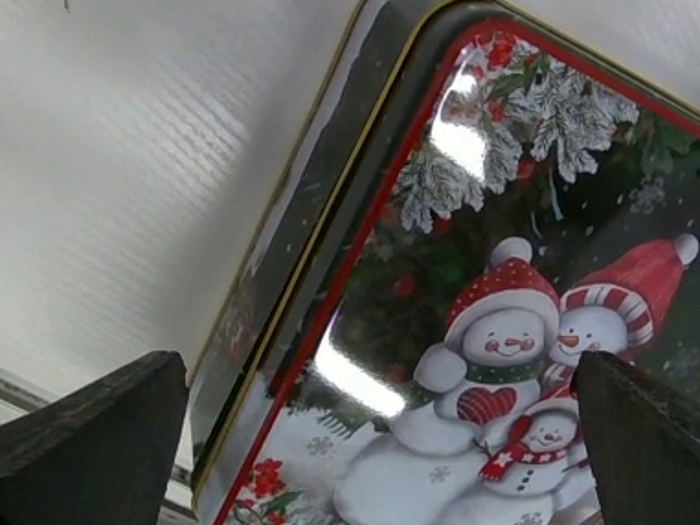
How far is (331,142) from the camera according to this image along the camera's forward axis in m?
0.188

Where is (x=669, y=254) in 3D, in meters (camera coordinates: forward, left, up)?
(0.193, -0.089, 0.002)

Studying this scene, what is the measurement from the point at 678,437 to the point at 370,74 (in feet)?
0.384

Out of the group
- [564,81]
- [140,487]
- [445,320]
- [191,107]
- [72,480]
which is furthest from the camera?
[191,107]

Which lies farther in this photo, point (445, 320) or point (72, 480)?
point (445, 320)

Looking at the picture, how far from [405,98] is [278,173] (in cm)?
7.3

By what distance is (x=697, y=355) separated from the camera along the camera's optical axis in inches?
8.58

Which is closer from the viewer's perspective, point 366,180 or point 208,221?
point 366,180

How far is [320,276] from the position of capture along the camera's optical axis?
17.4cm

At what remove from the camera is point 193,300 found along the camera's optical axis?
24.0 cm

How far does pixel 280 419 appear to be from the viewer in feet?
0.615

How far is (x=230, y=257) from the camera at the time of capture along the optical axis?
23.5 cm

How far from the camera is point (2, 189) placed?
0.677ft

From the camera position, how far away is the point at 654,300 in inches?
7.87

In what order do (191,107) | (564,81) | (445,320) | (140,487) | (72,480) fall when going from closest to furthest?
(72,480) < (140,487) < (564,81) < (445,320) < (191,107)

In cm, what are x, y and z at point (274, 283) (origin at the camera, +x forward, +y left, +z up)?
(19.5, 2.0, -0.6)

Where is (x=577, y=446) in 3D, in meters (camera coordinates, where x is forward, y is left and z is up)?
(0.225, -0.073, -0.060)

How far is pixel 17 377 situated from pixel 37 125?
89mm

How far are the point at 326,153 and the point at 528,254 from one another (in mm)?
59

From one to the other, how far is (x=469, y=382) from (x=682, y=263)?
2.72 inches

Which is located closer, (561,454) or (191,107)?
(191,107)

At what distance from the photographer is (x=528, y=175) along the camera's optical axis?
0.169m
